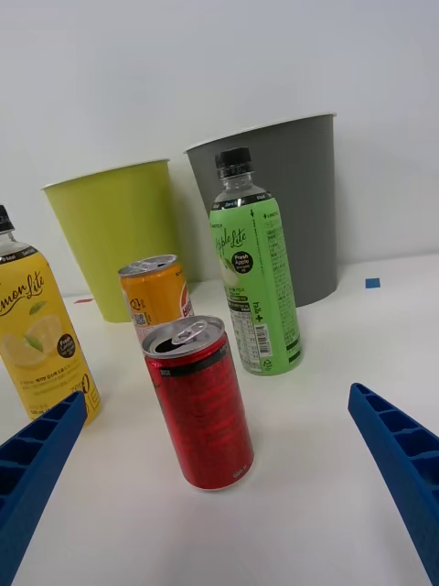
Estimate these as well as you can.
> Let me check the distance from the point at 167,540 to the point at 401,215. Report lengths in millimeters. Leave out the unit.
547
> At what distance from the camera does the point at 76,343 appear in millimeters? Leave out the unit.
331
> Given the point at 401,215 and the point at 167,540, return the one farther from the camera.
point at 401,215
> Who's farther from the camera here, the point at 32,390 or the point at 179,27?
point at 179,27
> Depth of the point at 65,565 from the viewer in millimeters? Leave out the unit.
210
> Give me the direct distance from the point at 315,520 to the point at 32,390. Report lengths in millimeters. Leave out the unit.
241
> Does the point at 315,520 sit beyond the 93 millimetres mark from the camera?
Yes.
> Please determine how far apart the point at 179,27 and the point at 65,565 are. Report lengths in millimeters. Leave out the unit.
655
